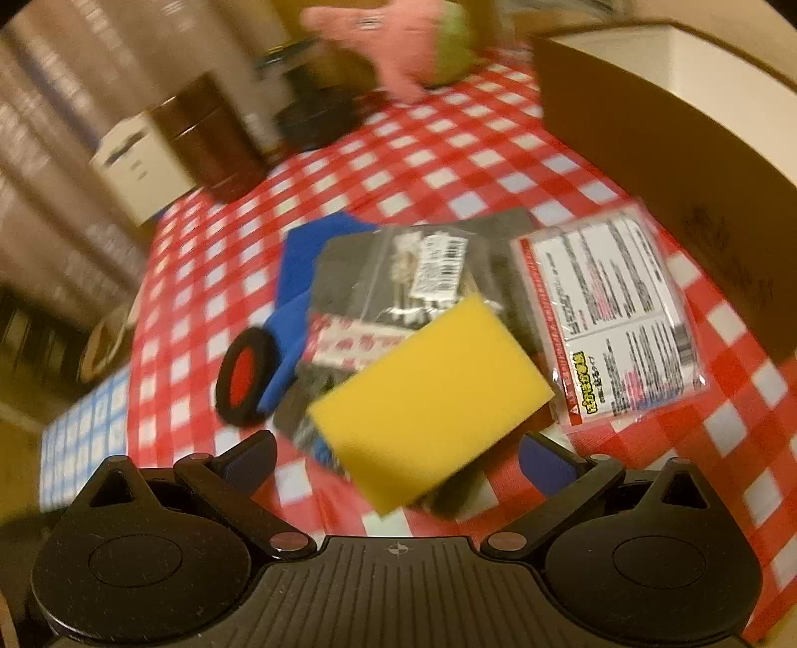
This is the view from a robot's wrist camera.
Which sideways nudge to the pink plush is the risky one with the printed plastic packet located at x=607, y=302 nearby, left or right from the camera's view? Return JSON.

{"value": "right"}

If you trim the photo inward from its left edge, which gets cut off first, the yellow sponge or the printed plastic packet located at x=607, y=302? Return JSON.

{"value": "the yellow sponge"}

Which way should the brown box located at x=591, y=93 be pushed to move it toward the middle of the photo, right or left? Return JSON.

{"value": "left"}

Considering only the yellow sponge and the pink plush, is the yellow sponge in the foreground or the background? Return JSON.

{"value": "the foreground"}

